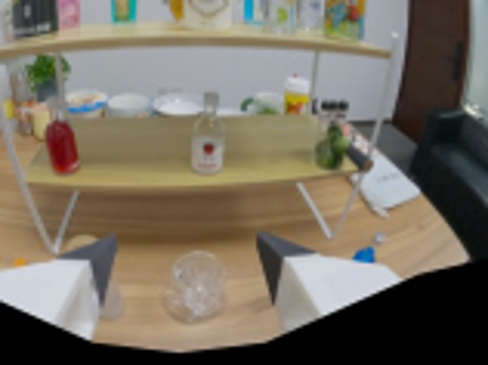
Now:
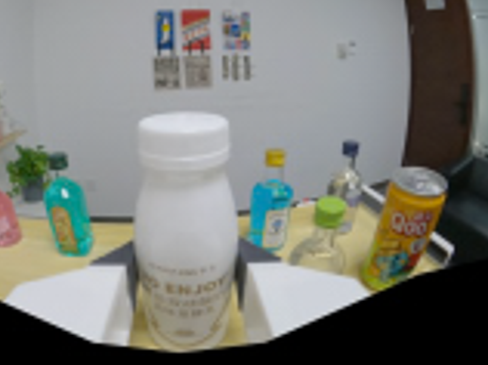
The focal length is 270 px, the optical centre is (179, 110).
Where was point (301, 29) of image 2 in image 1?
out of view
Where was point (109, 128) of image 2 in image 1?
hidden
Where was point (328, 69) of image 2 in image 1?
hidden
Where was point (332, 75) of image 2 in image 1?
hidden
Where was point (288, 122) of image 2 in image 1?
hidden
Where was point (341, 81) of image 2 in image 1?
hidden
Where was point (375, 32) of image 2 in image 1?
out of view
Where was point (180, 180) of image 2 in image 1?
out of view
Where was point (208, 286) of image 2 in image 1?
out of view
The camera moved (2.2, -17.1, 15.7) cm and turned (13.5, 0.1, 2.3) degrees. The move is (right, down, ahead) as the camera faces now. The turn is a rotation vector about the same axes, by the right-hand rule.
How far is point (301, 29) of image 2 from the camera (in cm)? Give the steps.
Match in image 1: out of view, so can't triangulate
Depth ≈ 192.0 cm
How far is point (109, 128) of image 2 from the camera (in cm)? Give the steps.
Match in image 1: hidden, so can't triangulate
Depth ≈ 194.9 cm
